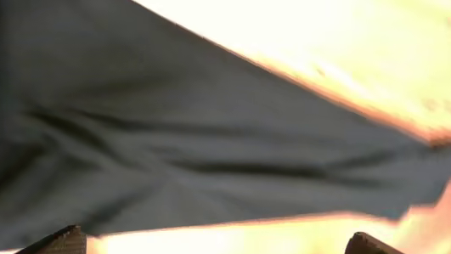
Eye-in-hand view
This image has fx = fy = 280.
**Question:** Could you tell me how far to the left or right the dark fabric located at 123,131 is from the fingers? Use cm.
**Answer:** To be in line with the dark fabric located at 123,131, the fingertips should slide 8.1 cm left.

**Question:** From the tips of the fingers, how far forward along the approach axis is the dark fabric located at 123,131? Use cm.
**Answer:** Projected onto the approach axis, the distance from the fingertips to the dark fabric located at 123,131 comes to 14.8 cm.

